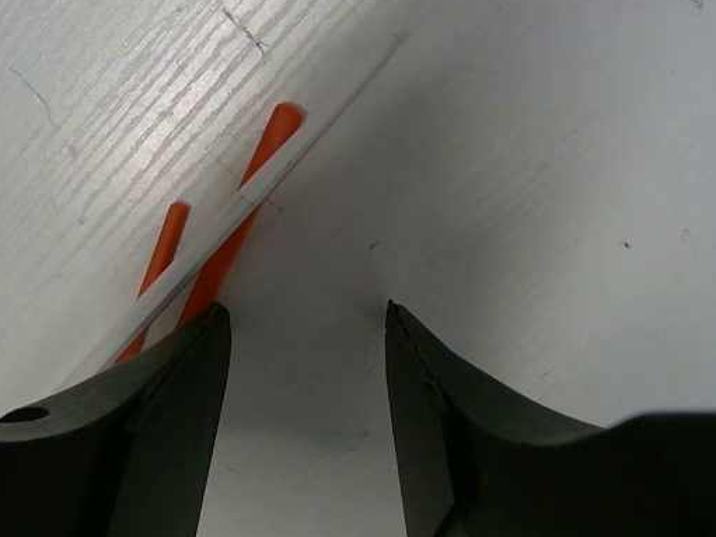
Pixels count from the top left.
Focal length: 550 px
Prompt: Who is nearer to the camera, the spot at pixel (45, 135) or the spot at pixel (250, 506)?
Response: the spot at pixel (45, 135)

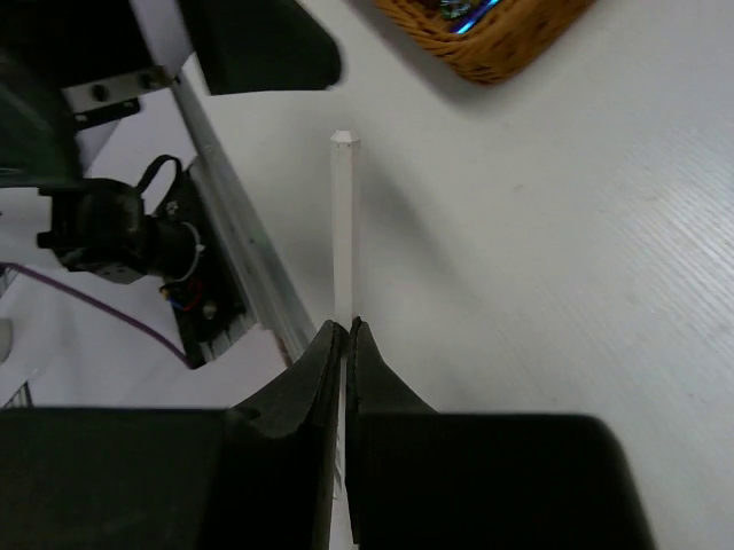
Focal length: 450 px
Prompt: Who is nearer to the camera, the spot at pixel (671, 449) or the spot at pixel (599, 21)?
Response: the spot at pixel (671, 449)

